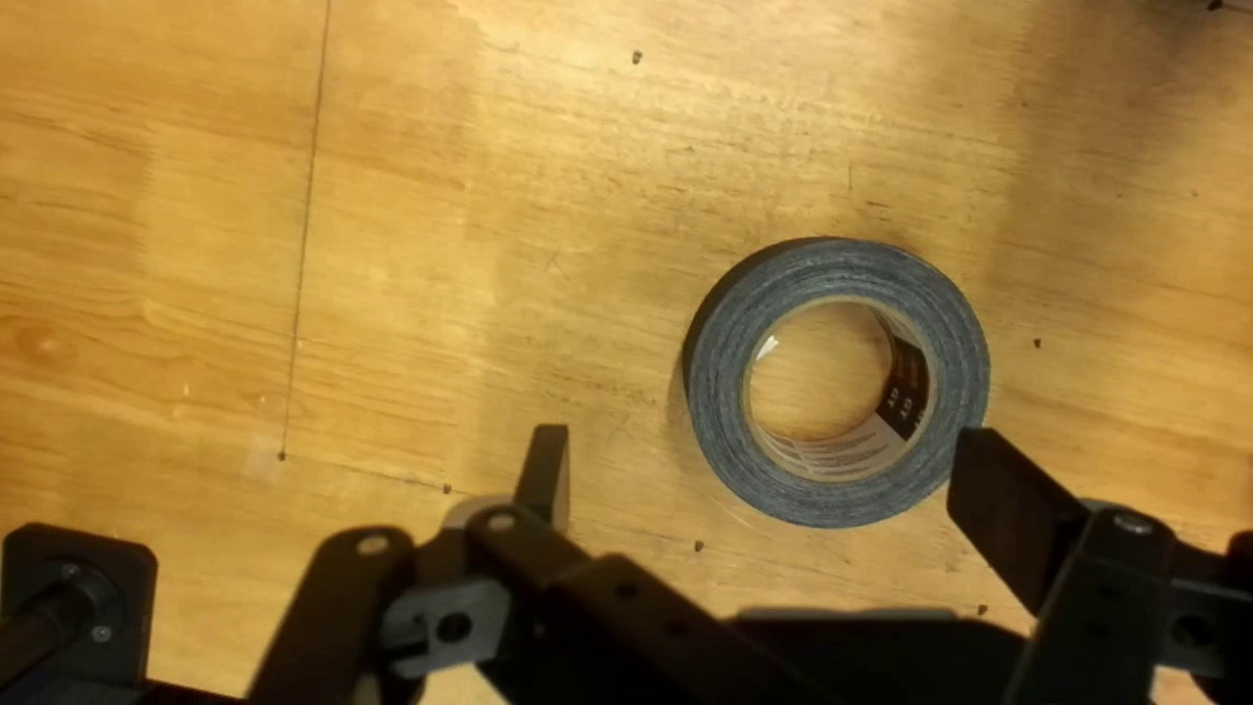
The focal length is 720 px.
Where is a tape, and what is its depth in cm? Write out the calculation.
Location: (842, 481)
Edges: (684, 382), (989, 382)
Size in the image = 989 - 684 = 305 px
True size ~ 12.9 cm
Depth = focal length * true size / size in the image = 720 * 12.9 / 305 = 30.5 cm
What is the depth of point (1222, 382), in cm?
35.0
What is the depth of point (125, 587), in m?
0.384
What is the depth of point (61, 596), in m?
0.375
